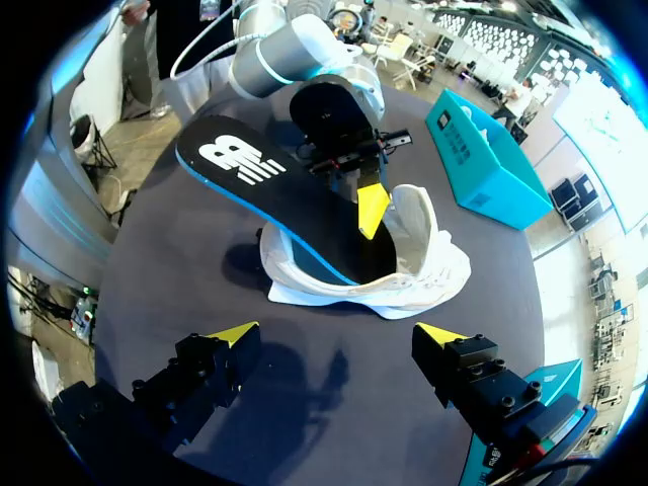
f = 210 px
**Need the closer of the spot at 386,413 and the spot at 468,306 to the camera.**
The spot at 386,413

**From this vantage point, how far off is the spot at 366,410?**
0.214m

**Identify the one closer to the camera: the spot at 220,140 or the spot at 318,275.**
The spot at 220,140

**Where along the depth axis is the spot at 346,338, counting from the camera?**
0.250m

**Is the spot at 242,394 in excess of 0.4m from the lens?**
No

